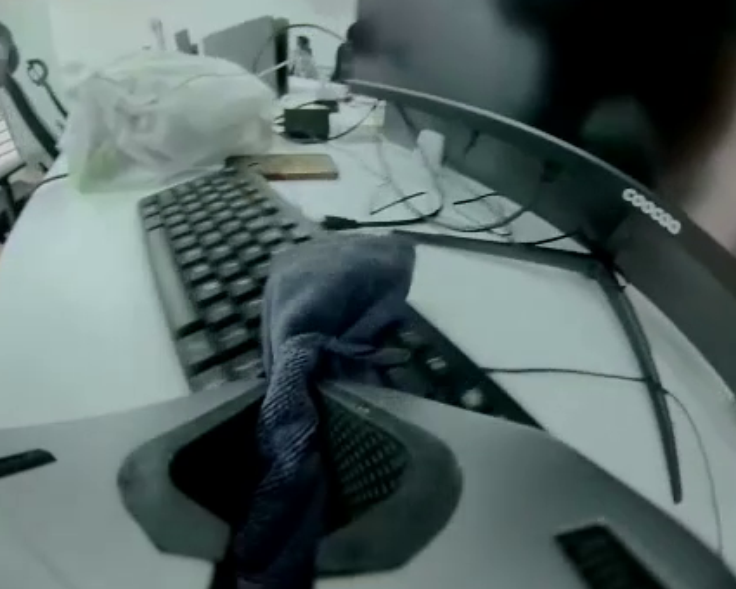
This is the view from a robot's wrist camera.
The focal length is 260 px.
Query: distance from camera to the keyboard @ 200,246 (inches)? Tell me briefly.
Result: Close to 6.4 inches.
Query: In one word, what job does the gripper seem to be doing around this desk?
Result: Tidying
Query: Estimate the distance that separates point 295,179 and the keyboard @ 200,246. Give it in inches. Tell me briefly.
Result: About 6.8 inches apart.
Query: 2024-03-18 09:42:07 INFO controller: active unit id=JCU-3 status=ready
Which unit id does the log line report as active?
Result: The active unit id is JCU-3.
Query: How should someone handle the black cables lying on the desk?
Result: Move them gently and avoid tugging, since they may be plugged into something.
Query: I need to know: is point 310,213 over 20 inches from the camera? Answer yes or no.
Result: no
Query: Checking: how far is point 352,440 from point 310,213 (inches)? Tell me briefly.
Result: Close to 8.4 inches.
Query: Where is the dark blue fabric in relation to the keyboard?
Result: Above the keyboard
